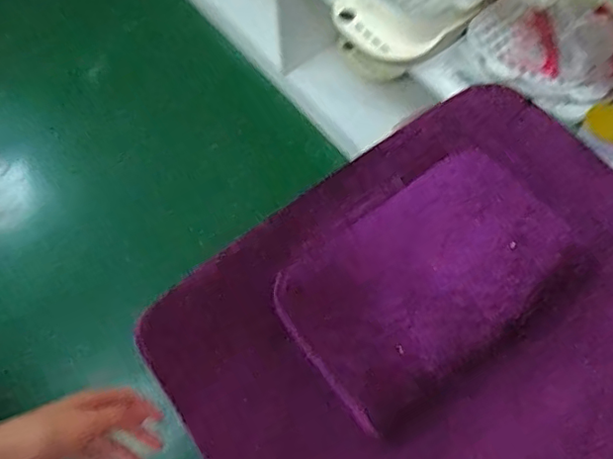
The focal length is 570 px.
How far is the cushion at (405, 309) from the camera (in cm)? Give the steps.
Edges: (312, 364), (528, 190)
True size ≈ 36.9 cm
Apparent size = sqrt((528 - 312)^2 + (364 - 190)^2) = 277 px
Distance = focal length * true size / apparent size = 570 * 36.9 / 277 = 75.9 cm
